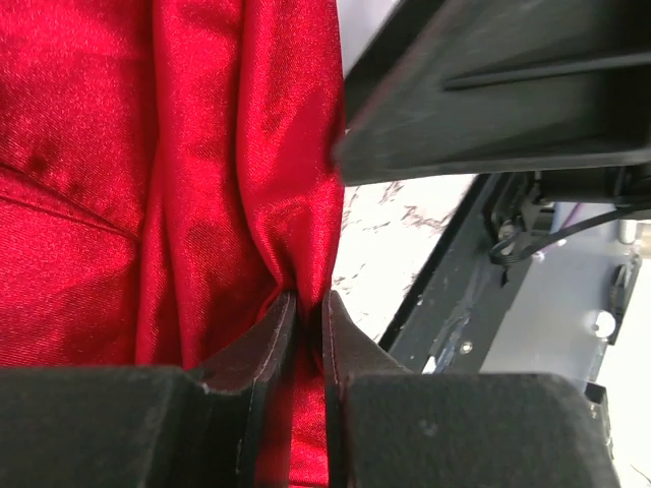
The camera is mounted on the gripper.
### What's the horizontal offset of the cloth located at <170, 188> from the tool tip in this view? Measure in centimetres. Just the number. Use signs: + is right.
-4.8

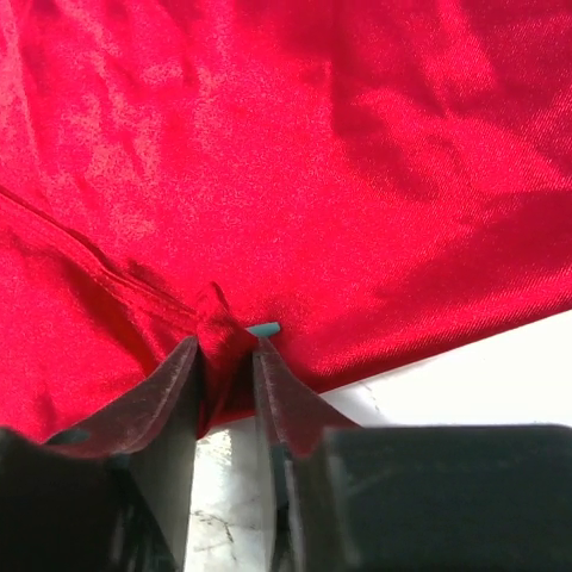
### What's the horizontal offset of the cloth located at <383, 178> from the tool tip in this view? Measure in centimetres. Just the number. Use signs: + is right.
5.0

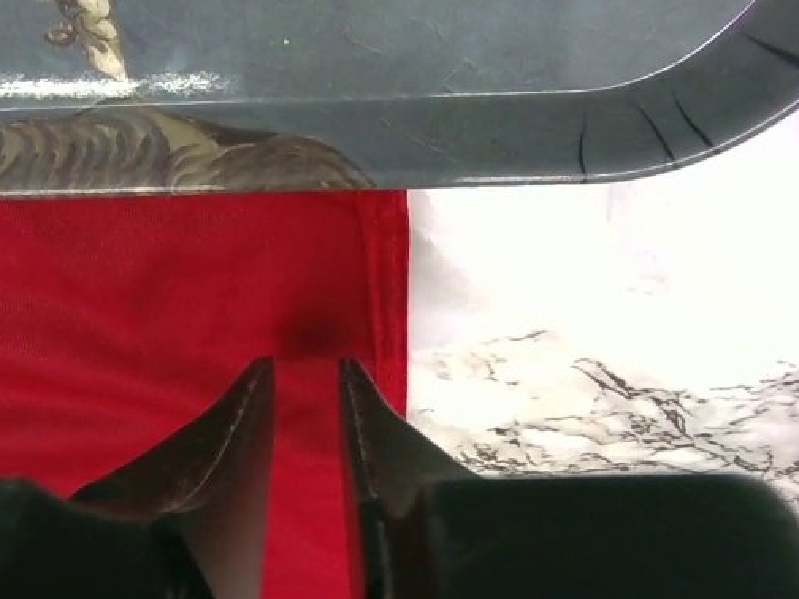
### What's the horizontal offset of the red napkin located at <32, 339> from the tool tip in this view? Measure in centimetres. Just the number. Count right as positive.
-6.9

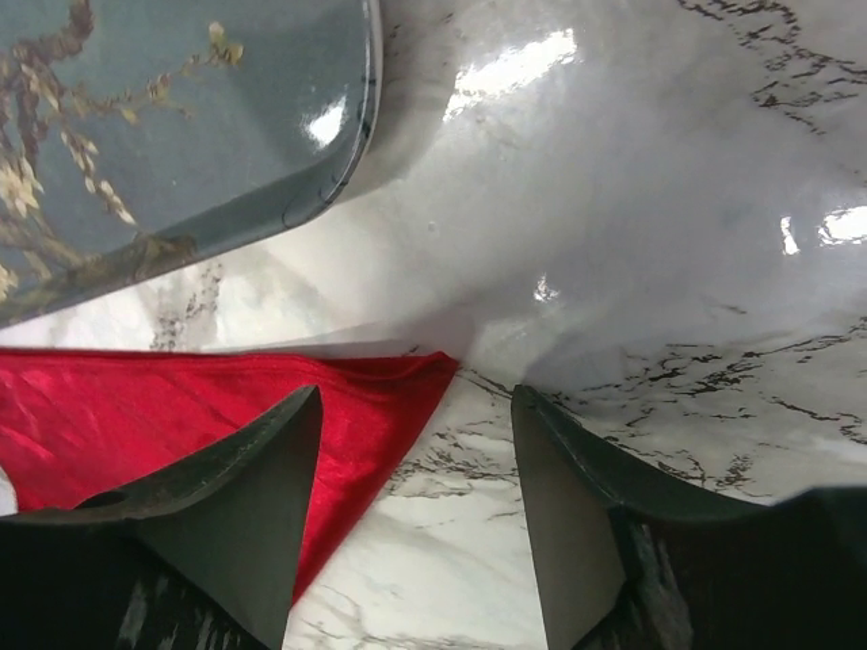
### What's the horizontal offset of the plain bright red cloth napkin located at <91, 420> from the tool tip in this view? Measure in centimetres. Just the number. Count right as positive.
-18.8

